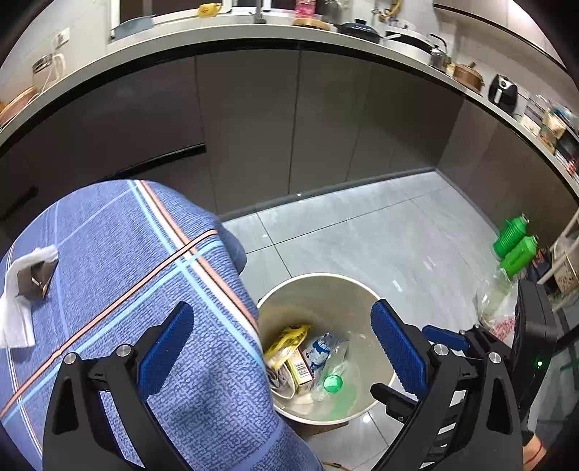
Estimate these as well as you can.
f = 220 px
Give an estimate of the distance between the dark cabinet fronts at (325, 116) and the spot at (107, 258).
About 849 mm.
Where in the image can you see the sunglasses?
Not found.
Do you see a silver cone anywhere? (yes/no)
No.
